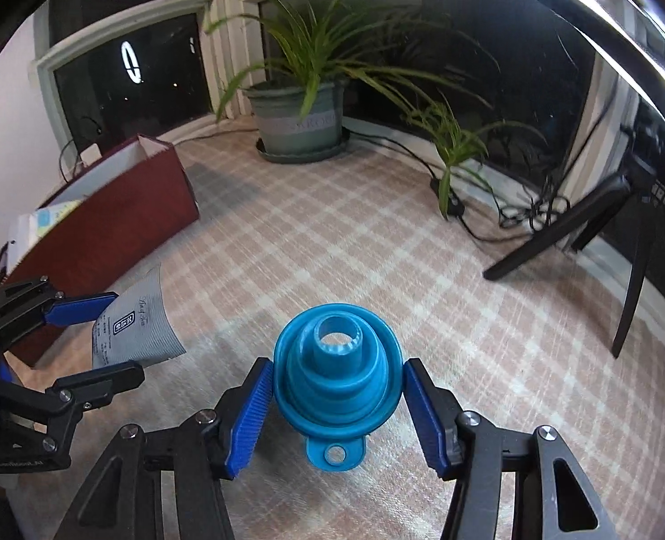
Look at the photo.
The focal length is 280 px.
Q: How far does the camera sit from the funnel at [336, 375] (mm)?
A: 97 millimetres.
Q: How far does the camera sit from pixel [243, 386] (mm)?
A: 92 millimetres.
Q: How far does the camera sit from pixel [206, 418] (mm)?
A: 70 millimetres.
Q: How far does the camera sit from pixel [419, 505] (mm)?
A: 111 millimetres.
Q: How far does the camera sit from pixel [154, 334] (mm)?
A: 119 millimetres.
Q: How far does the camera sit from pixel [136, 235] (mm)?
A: 244 millimetres.
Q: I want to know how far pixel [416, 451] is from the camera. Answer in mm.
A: 136 millimetres.
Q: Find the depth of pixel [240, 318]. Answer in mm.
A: 208 millimetres.
